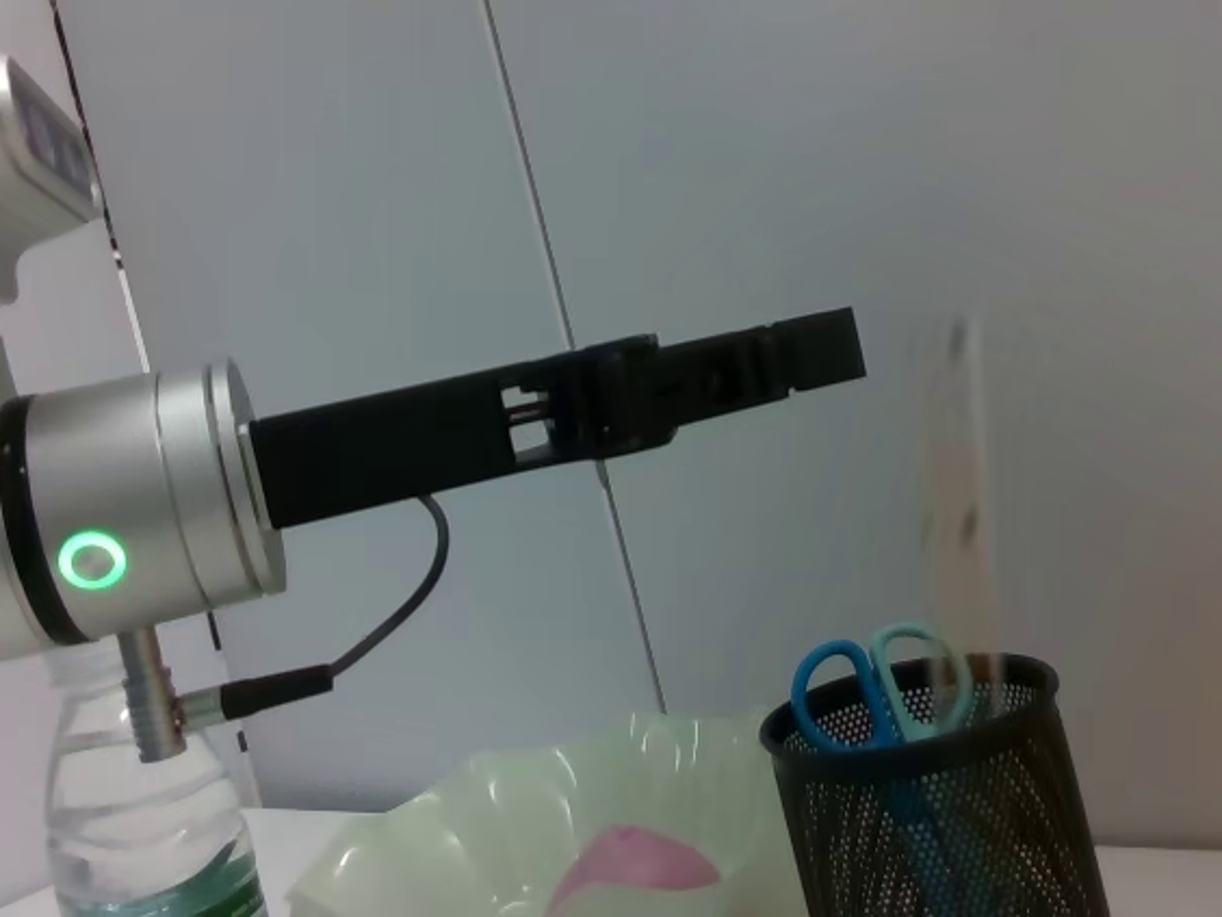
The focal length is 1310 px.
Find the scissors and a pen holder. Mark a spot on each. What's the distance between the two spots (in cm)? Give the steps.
Scissors: at (876, 690), depth: about 38.7 cm
Pen holder: at (963, 820), depth: about 32.9 cm
Offset in the image plane: about 2.2 cm
Depth offset = 38.7 - 32.9 = 5.8 cm
Straight-line distance = sqrt(offset in the image plane^2 + depth offset^2) = sqrt(2.2^2 + 5.8^2) = 6.2 cm
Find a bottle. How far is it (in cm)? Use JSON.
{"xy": [146, 840], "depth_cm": 40.7}
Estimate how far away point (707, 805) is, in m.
0.56
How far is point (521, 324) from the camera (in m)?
0.64
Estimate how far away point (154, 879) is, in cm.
40.4
